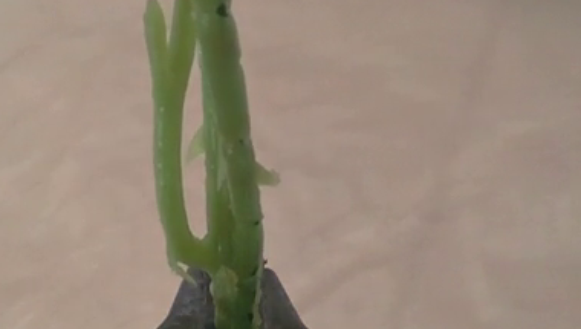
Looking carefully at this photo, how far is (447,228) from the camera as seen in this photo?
0.848ft

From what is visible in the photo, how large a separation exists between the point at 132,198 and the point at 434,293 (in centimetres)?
13.3

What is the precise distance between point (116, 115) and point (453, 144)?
0.14 meters

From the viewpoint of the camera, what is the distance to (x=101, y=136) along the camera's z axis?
28.8 centimetres

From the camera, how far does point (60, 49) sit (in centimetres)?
29.2

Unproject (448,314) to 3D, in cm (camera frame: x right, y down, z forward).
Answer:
(6.1, 5.8, 25.8)

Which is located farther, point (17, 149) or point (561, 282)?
point (17, 149)

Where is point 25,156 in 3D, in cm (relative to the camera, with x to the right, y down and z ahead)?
(-12.2, -0.3, 29.4)

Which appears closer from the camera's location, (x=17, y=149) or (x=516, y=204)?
(x=516, y=204)

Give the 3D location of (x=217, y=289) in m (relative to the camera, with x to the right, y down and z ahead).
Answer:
(-0.014, 0.023, 0.120)

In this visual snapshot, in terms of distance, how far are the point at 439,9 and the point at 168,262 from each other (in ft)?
0.49

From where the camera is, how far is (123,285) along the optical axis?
284 millimetres

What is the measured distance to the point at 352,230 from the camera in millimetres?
266

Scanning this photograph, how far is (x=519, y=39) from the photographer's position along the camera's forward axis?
0.26 meters

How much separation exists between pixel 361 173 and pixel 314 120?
2.9 cm

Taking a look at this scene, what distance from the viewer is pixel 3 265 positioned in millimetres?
295

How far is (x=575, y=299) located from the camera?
9.80 inches

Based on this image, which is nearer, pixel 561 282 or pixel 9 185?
pixel 561 282

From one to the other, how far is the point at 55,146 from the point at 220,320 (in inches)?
8.35

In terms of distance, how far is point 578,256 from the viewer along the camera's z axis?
0.25 meters

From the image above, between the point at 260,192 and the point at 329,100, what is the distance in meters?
0.05
